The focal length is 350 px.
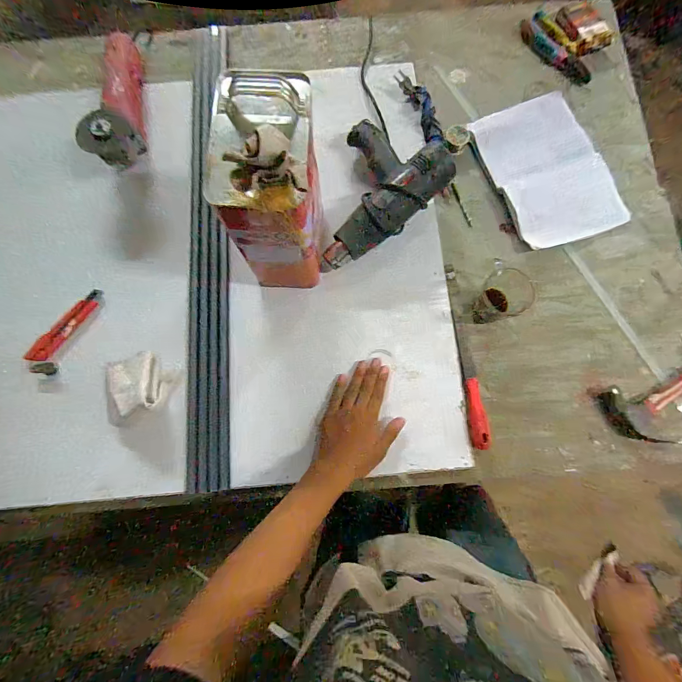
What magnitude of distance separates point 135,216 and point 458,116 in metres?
0.635

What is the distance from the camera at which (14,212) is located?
73.0 centimetres

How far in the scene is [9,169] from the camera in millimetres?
705

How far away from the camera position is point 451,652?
0.284m

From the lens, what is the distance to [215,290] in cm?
58.7

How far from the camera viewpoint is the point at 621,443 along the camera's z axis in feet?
1.794

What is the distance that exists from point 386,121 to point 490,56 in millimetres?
265

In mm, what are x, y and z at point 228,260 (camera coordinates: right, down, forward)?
(-191, -136, 595)

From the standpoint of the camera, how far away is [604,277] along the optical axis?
0.608 metres

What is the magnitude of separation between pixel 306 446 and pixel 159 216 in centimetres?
51.1

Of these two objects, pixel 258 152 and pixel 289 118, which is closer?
pixel 258 152

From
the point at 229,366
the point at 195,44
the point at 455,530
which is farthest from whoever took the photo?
the point at 195,44

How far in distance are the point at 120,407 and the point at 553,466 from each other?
0.694 m

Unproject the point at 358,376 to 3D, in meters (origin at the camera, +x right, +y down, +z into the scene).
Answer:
(0.027, 0.056, 0.553)

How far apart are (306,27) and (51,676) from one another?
0.995 m

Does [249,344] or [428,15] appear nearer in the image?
[249,344]

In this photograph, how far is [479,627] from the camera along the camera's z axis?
0.315 meters

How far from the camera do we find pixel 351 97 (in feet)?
2.199

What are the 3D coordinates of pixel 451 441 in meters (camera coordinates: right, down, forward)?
(0.171, 0.155, 0.541)

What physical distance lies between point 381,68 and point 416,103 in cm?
10.3

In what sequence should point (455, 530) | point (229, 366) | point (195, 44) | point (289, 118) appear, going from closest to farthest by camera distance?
1. point (289, 118)
2. point (229, 366)
3. point (455, 530)
4. point (195, 44)

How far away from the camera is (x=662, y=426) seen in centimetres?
54.6

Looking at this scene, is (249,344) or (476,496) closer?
(249,344)
